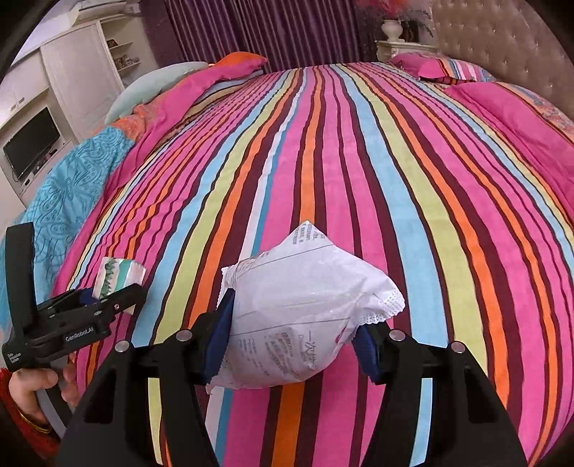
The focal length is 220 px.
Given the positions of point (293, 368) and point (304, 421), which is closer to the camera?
point (293, 368)

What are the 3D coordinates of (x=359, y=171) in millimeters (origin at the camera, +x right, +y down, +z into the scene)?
(89, -84, 265)

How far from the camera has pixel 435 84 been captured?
52.2 cm

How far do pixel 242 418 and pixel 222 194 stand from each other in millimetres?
270

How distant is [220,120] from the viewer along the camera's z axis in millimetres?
550

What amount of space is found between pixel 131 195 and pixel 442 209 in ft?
1.854

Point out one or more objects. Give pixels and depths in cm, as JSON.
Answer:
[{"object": "crumpled white wrapper", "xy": [301, 316], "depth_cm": 8.6}]

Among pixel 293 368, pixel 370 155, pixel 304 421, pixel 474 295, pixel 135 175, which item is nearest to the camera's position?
pixel 293 368

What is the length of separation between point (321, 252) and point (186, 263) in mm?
188

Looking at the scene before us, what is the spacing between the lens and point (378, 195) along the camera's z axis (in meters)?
0.231

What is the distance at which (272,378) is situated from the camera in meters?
0.094

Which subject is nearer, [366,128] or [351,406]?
[351,406]

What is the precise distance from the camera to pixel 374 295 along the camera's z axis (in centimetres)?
8.5

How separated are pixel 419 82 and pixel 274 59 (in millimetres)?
2099

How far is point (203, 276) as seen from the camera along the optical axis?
0.709 ft

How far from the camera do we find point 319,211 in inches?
9.27

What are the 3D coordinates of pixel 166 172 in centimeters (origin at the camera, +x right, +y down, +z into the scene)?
(-27.1, -13.9, 41.1)

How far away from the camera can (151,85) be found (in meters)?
0.547
